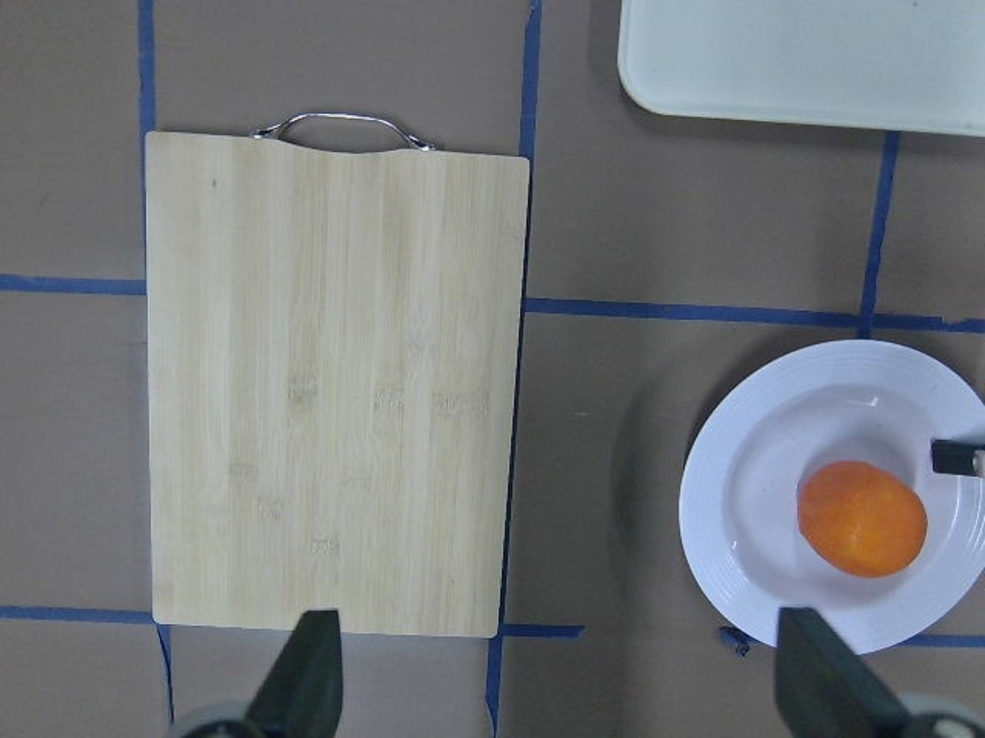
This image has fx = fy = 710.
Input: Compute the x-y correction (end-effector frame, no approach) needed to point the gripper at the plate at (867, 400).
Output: Right: 235 millimeters and up: 2 millimeters.
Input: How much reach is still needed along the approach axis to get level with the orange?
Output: 280 millimeters.
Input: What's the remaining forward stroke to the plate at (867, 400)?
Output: 326 millimeters.
